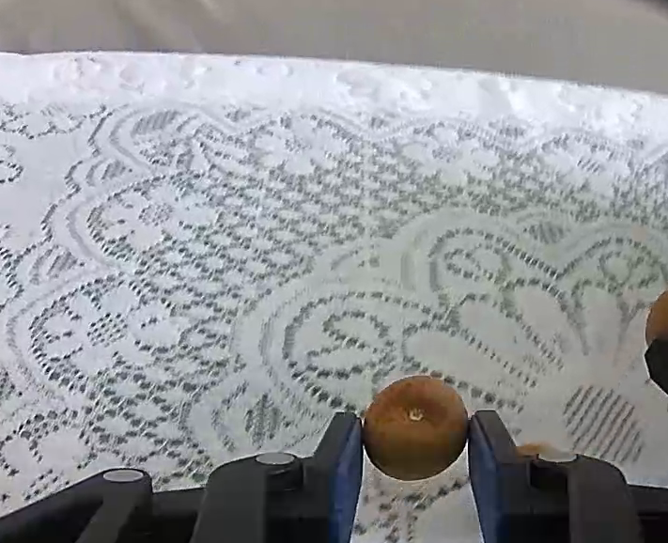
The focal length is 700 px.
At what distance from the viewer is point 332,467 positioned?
0.116m

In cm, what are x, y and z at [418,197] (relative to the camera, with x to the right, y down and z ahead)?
(3.9, -3.4, 32.4)

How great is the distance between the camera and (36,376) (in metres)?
0.230

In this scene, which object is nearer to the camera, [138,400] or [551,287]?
[138,400]

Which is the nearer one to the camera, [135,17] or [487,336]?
[487,336]

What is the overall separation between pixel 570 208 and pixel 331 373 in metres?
0.157

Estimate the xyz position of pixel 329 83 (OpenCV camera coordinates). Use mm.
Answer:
(-4, -113, 414)

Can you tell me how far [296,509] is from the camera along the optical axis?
4.05 inches

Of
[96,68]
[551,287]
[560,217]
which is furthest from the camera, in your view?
[96,68]

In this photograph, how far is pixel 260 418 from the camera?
223 mm

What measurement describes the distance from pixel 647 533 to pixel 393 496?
0.122m

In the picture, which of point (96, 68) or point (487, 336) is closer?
point (487, 336)

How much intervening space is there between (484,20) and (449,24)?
0.033 metres

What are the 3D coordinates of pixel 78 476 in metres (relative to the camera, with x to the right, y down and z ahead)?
(-0.081, 0.063, 0.202)

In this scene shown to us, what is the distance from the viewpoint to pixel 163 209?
30.8 centimetres

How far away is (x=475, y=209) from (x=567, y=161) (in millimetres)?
77

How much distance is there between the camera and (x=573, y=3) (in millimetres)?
565

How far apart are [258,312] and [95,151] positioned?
0.148m

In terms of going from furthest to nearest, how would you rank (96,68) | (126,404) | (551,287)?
(96,68) → (551,287) → (126,404)

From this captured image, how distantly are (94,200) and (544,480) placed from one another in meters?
0.262

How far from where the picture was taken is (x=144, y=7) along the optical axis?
52.0 centimetres

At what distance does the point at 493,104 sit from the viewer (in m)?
0.402

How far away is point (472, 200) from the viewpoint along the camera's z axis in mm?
324
